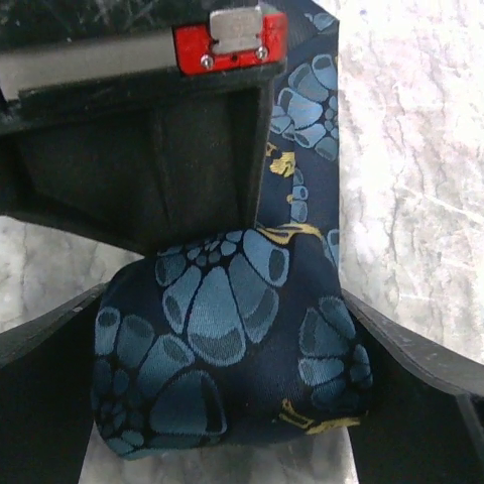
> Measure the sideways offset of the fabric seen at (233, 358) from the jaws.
0.005 meters to the right.
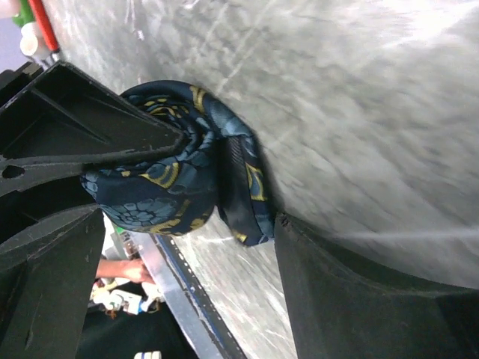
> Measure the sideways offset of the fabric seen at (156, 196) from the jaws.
0.015 meters to the left.
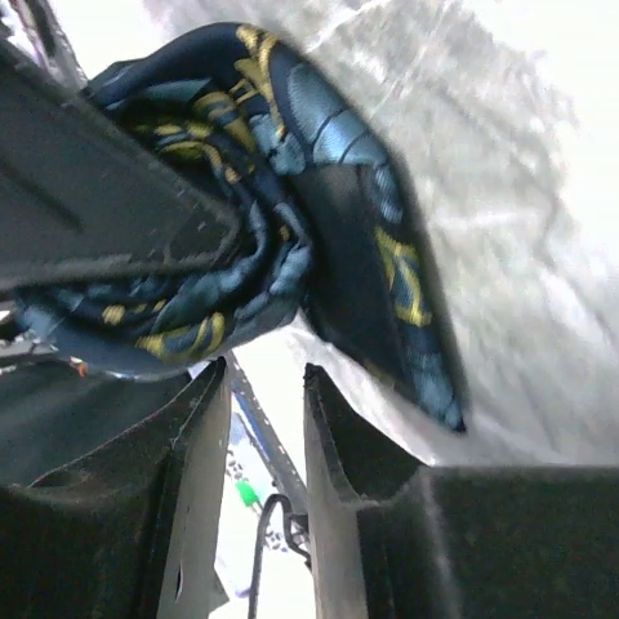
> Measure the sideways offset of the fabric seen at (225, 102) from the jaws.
0.008 meters to the left.
